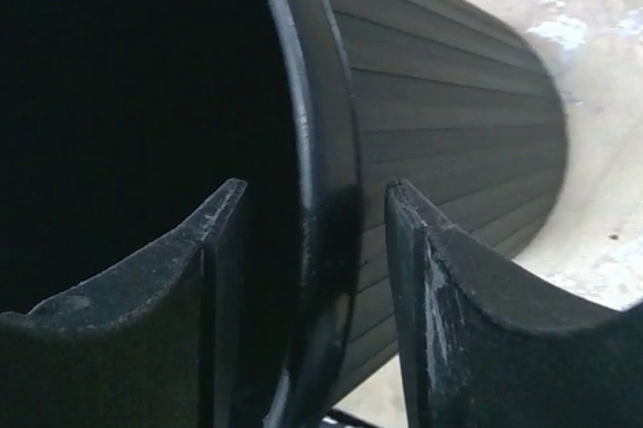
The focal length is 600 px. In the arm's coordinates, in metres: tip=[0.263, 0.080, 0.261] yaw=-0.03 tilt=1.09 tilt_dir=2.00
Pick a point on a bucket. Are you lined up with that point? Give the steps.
Bucket: pixel (176, 44)
Where the gripper would land if lowered vertically: (458, 174)
Gap right in the picture ≈ -0.134 m
Gap up in the picture ≈ 0.056 m
Picture right, in the arm's axes = (cos(yaw), sin(yaw)) = (cos(-0.03), sin(-0.03)) = (1.000, -0.030)
Picture up, in the arm's axes = (-sin(yaw), cos(yaw)) = (0.030, 1.000)
Move = gap right · picture right + gap up · picture up = -0.134 · (1.000, -0.030) + 0.056 · (0.030, 1.000) = (-0.132, 0.060) m
Target = tip + move = (0.263, 0.080) + (-0.132, 0.060) = (0.131, 0.140) m
Distance to move = √((-0.132)² + 0.060²) = 0.145 m
Lined up (within 0.02 m)? 0.145 ≥ 0.02, so no
